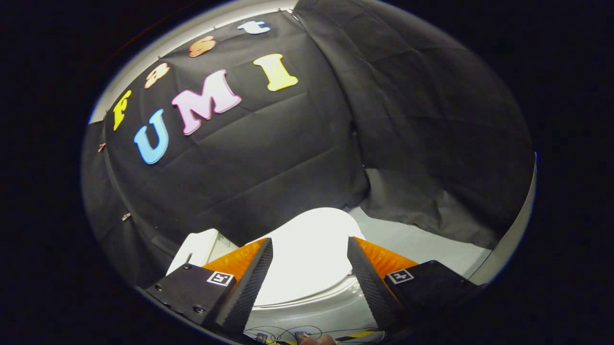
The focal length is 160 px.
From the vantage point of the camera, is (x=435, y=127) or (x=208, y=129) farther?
(x=208, y=129)

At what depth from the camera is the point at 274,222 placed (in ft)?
2.85

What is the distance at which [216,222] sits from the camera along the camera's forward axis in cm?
76.5

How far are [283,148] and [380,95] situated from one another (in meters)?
0.57

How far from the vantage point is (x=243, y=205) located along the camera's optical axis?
2.560 ft

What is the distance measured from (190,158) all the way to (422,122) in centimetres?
111.0

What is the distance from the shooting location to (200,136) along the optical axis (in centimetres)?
60.8

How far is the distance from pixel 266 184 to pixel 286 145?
0.25 metres

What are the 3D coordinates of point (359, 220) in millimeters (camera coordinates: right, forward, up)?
(313, 958, -307)

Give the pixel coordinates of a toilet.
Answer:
[307,248]

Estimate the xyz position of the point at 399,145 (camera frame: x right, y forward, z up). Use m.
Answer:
(0.440, 0.683, 0.193)

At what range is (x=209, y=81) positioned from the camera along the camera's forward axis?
539mm

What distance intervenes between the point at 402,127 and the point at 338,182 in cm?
51.1

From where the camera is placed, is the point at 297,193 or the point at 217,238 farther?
the point at 297,193

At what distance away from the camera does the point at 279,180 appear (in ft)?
2.60

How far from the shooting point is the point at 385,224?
821 mm

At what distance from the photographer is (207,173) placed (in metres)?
0.68

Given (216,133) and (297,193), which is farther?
(297,193)
